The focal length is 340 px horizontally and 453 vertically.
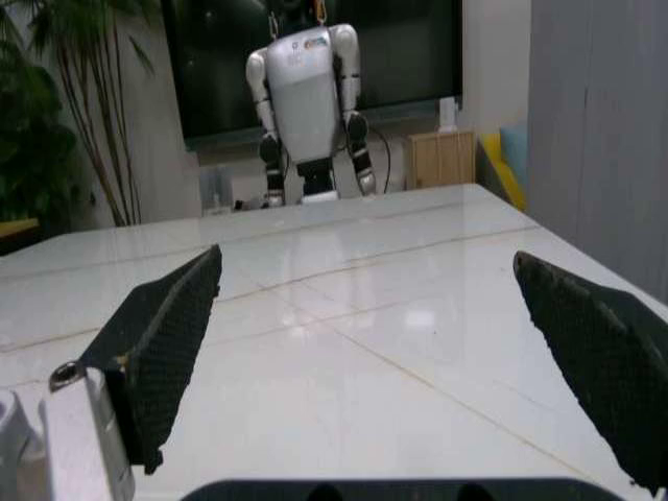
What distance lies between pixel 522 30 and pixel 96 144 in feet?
9.141

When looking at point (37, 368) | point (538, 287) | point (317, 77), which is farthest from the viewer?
point (317, 77)

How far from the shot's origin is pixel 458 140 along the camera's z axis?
6.722ft

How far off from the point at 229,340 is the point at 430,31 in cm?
213.3

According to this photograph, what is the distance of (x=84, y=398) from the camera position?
0.210 ft

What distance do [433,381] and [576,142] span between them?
4.133 feet

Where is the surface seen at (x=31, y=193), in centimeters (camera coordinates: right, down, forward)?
(-198.7, -28.3, 220.1)

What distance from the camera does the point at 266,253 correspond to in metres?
0.611

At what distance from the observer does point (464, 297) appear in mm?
382

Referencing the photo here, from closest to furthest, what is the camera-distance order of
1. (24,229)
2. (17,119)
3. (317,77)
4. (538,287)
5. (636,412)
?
(636,412), (538,287), (317,77), (24,229), (17,119)

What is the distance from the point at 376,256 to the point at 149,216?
2.587 m

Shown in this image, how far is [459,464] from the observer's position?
0.209 m

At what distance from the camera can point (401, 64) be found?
6.940ft

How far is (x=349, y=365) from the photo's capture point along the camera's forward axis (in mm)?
305

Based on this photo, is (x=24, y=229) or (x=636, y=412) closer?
(x=636, y=412)

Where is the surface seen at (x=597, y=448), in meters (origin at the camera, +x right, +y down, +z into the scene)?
(0.164, 0.092, 0.206)

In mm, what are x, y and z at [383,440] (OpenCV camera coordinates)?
(35, 98, 231)

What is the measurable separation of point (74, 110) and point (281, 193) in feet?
6.396

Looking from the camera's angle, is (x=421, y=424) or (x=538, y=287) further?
(x=421, y=424)

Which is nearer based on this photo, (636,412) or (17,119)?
(636,412)

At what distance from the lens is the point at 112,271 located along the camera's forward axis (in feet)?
2.099

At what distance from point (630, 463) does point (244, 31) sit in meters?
2.457

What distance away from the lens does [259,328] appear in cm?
38.6
